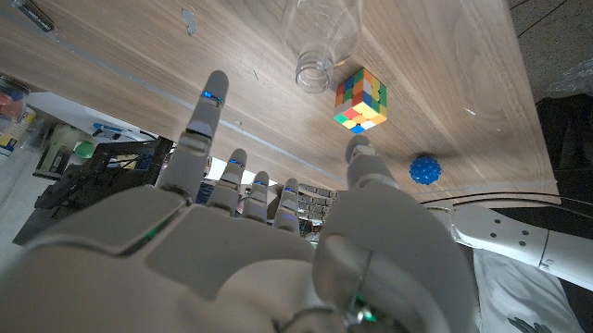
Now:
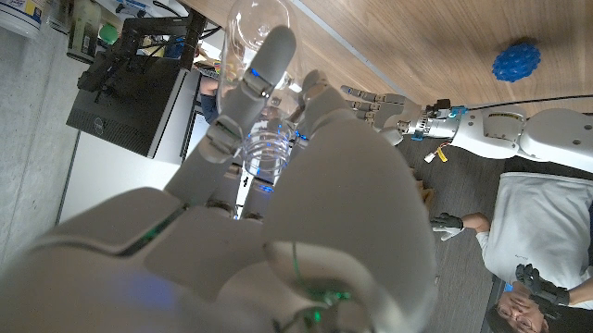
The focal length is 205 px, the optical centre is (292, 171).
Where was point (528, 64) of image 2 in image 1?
[433, 172]
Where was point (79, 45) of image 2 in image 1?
[48, 165]
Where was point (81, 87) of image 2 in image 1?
[38, 206]
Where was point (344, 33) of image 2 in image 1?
[290, 151]
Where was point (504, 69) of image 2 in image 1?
[418, 176]
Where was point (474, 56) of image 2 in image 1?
[396, 163]
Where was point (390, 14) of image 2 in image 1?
[320, 140]
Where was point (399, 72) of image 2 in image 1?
[344, 173]
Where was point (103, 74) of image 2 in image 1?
[65, 192]
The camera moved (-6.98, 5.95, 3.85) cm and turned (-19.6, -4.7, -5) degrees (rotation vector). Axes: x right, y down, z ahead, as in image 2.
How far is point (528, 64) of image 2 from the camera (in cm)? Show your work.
Same point in image 1: (433, 172)
Lens distortion: small, but non-square pixels can throw off triangulation
Depth: about 36.5 cm
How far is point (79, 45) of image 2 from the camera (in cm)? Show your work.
Same point in image 1: (48, 165)
Lens distortion: small, but non-square pixels can throw off triangulation
Depth: about 78.1 cm
